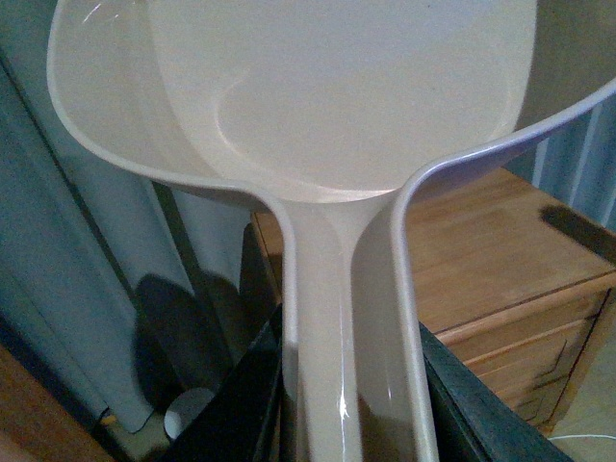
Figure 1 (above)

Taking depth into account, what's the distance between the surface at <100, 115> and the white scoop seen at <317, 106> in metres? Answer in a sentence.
Between the surface at <100, 115> and the white scoop seen at <317, 106>, the distance is 0.094 m.
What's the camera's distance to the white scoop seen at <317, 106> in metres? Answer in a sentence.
From the lens, the white scoop seen at <317, 106> is about 0.180 m away.
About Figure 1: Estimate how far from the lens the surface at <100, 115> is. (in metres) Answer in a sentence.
The depth of the surface at <100, 115> is 0.157 m.
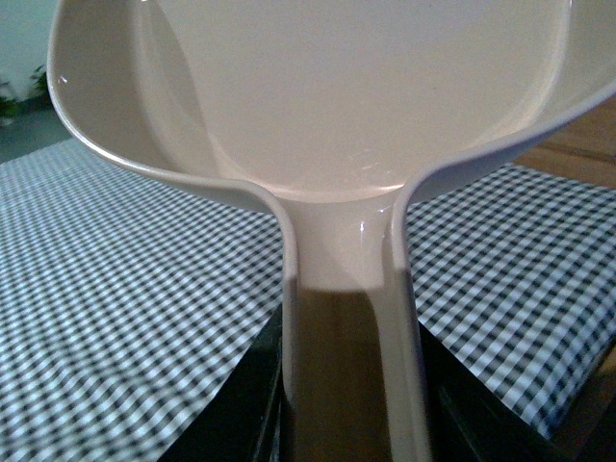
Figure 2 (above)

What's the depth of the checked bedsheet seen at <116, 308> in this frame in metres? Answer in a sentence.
Relative to the camera, the checked bedsheet seen at <116, 308> sits at a depth of 0.556 m.
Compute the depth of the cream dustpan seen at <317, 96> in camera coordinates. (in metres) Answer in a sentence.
The image puts the cream dustpan seen at <317, 96> at a depth of 0.171 m.
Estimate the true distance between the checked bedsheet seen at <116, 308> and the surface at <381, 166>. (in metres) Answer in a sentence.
A straight line from the checked bedsheet seen at <116, 308> to the surface at <381, 166> would be 0.522 m long.
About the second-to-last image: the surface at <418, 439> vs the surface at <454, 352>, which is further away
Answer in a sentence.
Of the surface at <418, 439> and the surface at <454, 352>, the more remote from the camera is the surface at <454, 352>.
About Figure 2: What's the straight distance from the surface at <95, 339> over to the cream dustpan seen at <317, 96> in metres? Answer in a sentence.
Measured in 3D, the distance from the surface at <95, 339> to the cream dustpan seen at <317, 96> is 0.489 m.
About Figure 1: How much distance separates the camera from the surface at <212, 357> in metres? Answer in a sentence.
The camera is separated from the surface at <212, 357> by 0.888 m.
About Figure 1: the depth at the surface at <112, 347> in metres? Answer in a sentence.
The estimated depth of the surface at <112, 347> from the camera is 0.800 m.
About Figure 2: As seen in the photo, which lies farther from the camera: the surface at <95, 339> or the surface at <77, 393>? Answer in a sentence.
Of the surface at <95, 339> and the surface at <77, 393>, the more distant from the viewpoint is the surface at <95, 339>.
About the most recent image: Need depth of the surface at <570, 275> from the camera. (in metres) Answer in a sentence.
The depth of the surface at <570, 275> is 0.471 m.
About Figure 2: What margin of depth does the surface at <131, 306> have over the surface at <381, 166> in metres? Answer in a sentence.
Measured from the camera, the surface at <131, 306> sits behind the surface at <381, 166> by 0.400 m.
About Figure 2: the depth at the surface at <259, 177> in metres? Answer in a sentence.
From the lens, the surface at <259, 177> is about 0.168 m away.
